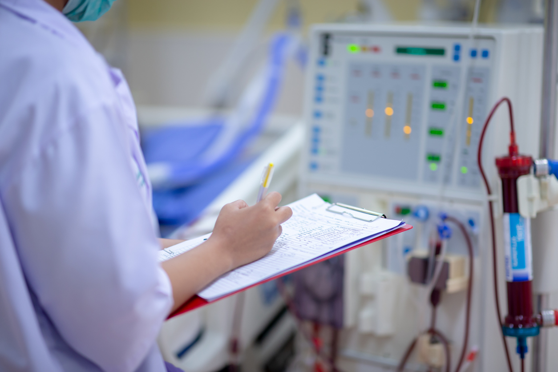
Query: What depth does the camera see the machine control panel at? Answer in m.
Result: 1.244m
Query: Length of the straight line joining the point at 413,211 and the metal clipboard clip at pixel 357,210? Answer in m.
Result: 0.296m
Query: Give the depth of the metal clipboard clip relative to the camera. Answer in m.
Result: 0.972m
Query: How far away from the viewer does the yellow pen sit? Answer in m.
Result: 0.932m
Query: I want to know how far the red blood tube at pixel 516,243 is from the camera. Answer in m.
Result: 1.044m
